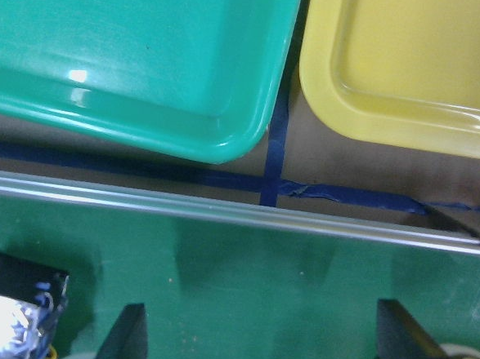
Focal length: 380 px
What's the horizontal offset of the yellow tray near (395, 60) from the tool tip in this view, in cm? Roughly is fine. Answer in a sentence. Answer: Laterally, the yellow tray near (395, 60) lies away from the gripper tips by 8 cm to the right.
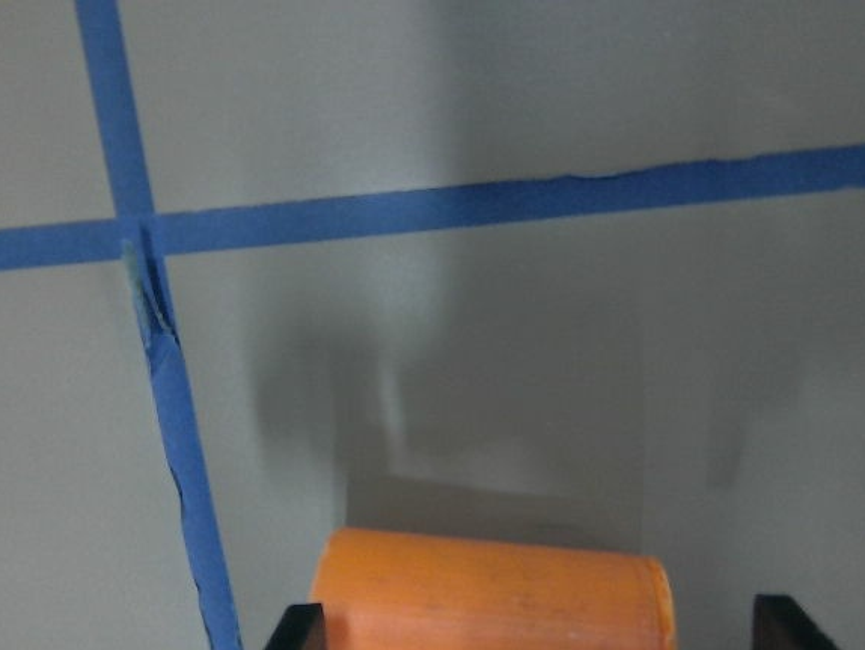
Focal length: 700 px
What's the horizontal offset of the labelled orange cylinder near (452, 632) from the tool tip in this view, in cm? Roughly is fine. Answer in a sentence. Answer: Laterally, the labelled orange cylinder near (452, 632) lies away from the gripper tips by 2 cm to the left.
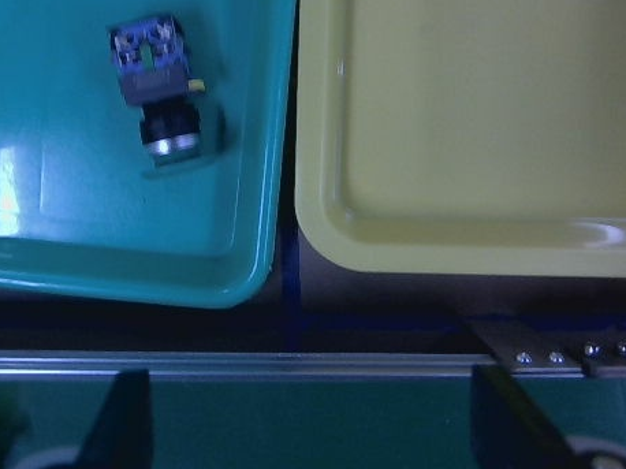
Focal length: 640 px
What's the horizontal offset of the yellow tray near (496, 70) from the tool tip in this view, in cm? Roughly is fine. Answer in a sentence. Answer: Laterally, the yellow tray near (496, 70) lies away from the gripper tips by 11 cm to the right.
